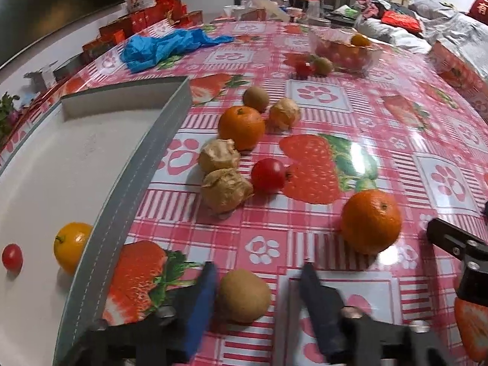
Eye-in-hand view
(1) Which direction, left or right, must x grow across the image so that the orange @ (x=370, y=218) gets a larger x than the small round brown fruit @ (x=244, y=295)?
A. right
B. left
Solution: A.
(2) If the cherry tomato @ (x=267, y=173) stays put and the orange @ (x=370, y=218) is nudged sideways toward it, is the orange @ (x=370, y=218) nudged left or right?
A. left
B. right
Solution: A.
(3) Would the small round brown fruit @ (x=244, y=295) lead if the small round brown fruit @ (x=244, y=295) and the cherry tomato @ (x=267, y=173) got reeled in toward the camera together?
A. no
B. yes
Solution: B.
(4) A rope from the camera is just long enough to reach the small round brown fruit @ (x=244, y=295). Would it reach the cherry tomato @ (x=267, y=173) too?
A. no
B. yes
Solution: A.
